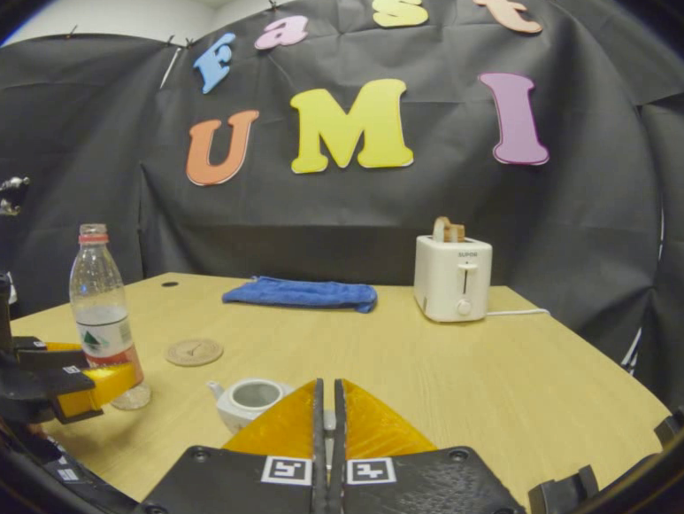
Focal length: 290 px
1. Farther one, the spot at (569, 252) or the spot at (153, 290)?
The spot at (153, 290)
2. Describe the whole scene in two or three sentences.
A light wooden table holds a clear bottle, a round tan disc, a small white pot with a spout, a folded blue cloth and a white toaster with bread in it. Two grippers with yellow-orange fingers reach in from the bottom and the left. Behind the table, colorful letters spelling "Fast UMI" hang on a black fabric backdrop.
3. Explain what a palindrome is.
A palindrome is a word or phrase that reads the same forwards and backwards, such as "level".
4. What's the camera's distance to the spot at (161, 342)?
383 mm
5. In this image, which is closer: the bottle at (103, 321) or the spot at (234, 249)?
The bottle at (103, 321)
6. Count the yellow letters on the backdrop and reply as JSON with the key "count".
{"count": 2}
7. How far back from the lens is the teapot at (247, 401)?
195 mm
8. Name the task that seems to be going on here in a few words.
Handling a small white pot
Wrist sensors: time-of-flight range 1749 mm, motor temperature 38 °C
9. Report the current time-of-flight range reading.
The time-of-flight range reading is 1749 mm.
